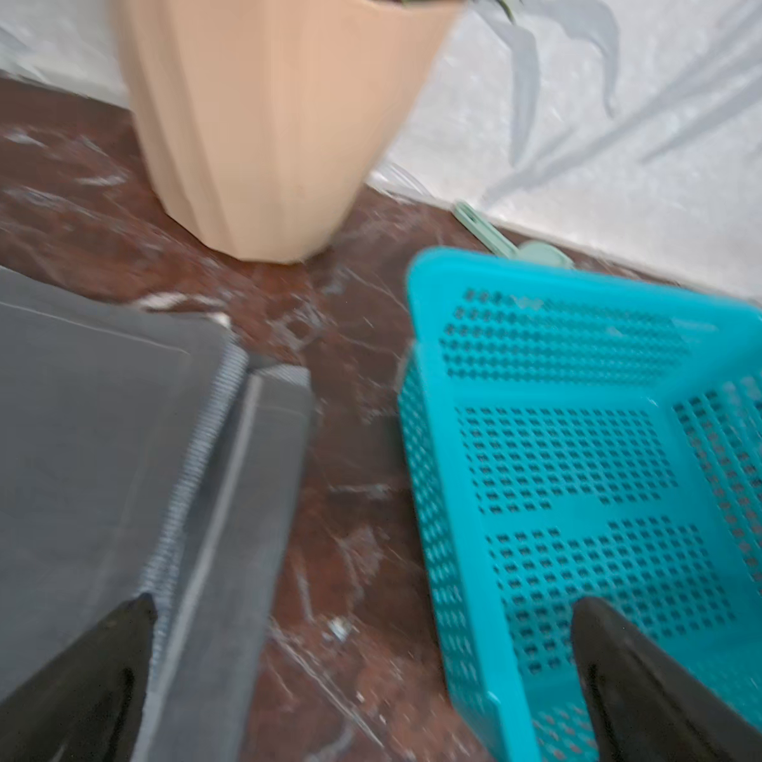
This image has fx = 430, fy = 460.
[INFO] the teal basket at column 638, row 461 lateral displacement from the jaws (cm; use signs: + is right): 24.7
[INFO] end effector to the teal basket at column 638, row 461 axial (cm): 24.1
